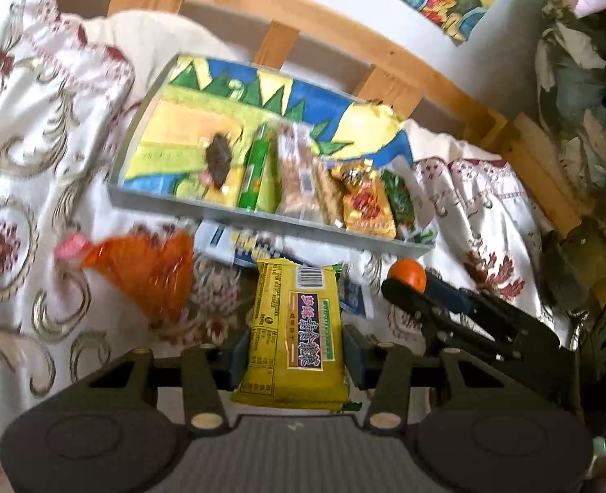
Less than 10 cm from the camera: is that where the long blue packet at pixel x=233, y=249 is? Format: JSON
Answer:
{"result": false}
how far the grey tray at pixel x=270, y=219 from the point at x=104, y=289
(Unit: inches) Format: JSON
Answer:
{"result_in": 6.0}
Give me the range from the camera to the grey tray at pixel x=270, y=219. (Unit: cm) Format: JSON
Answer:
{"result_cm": 26.9}
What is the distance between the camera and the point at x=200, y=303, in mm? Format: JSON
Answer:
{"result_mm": 225}
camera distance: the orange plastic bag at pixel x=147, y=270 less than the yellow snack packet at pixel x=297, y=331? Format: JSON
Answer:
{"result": false}
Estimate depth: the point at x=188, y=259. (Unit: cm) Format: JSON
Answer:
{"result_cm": 19.9}
